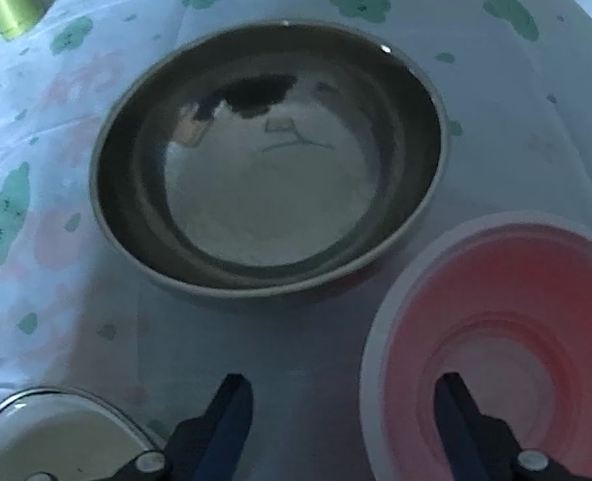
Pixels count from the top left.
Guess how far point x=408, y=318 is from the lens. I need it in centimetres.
11
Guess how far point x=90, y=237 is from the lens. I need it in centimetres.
19
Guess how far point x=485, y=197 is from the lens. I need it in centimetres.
18
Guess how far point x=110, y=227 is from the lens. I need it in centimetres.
12
